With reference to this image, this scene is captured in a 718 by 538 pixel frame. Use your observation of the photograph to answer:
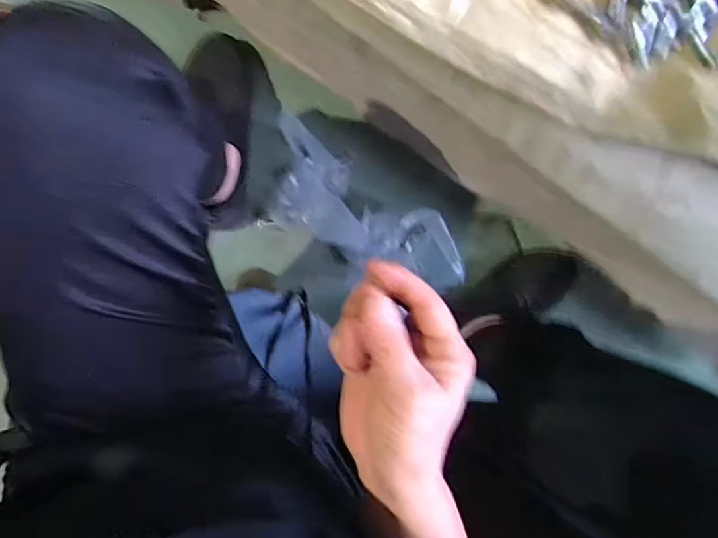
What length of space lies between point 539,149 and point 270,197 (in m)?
0.363

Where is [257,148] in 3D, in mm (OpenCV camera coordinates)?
(-137, -161, 648)

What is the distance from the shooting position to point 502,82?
15.07 inches

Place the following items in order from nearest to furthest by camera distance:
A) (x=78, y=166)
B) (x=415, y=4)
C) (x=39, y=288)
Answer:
(x=78, y=166) < (x=39, y=288) < (x=415, y=4)

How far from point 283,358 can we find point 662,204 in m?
0.348

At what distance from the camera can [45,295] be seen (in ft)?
0.933

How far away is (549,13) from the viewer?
39.1cm

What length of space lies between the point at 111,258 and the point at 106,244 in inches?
0.44

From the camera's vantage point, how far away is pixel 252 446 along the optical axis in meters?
0.364

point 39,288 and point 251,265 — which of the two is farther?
point 251,265

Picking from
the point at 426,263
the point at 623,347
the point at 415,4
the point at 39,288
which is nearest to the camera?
the point at 39,288

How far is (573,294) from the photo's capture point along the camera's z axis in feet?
2.452

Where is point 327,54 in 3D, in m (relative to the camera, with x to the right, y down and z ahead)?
(-0.033, -0.216, 0.489)

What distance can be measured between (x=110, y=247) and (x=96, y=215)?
0.078ft

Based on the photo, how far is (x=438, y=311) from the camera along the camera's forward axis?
11.31 inches

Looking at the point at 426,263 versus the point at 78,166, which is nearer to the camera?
the point at 78,166

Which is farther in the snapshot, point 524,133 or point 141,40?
point 524,133

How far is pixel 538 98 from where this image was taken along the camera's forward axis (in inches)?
15.25

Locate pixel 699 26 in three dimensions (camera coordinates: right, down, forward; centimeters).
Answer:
(26.2, -19.2, 40.5)

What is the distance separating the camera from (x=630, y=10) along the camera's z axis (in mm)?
396

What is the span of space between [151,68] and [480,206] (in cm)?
51.0

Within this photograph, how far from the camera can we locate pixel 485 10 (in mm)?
375

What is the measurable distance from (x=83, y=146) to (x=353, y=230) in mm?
430
